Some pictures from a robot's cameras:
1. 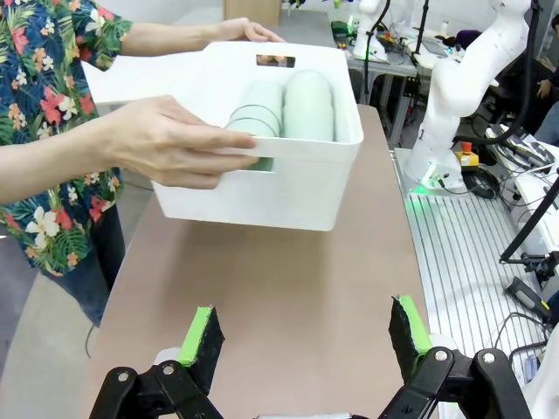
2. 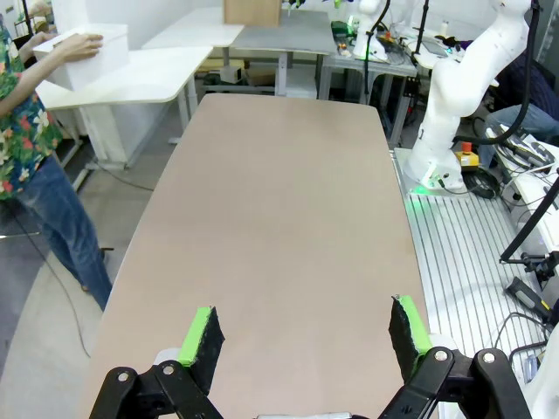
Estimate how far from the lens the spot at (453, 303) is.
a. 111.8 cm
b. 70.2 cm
b
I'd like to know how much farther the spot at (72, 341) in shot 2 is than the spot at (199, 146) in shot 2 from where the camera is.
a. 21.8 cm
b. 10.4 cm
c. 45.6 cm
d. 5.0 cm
c
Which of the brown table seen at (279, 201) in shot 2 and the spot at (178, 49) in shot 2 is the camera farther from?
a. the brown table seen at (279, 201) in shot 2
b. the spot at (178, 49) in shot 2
b
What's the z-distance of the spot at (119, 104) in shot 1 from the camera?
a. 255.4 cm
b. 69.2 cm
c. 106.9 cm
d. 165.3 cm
c
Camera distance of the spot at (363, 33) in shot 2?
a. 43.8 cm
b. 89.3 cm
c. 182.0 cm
c
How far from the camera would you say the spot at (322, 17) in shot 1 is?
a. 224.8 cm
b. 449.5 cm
a
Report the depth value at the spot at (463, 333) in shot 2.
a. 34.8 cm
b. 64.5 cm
b
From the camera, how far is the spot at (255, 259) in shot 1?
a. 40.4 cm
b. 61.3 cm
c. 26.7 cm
b
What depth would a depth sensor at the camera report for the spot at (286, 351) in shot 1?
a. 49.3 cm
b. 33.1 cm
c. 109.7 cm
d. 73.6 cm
a
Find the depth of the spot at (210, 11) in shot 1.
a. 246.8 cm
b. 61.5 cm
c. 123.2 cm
a
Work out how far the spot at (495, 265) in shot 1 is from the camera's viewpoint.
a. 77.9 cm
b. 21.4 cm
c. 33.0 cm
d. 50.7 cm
a
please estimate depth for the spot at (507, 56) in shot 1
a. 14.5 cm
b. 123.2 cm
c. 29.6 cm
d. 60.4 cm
d
